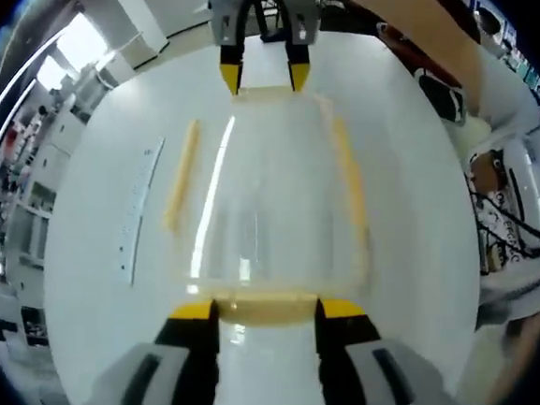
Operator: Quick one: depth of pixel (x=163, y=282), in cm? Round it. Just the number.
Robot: 25
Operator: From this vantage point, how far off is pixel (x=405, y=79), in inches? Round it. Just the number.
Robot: 12
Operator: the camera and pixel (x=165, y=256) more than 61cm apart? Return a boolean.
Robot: false
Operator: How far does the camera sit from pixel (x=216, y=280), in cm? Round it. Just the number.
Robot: 20
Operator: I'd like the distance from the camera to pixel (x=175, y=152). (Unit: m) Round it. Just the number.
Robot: 0.33
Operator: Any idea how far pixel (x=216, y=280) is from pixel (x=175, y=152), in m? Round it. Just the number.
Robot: 0.25
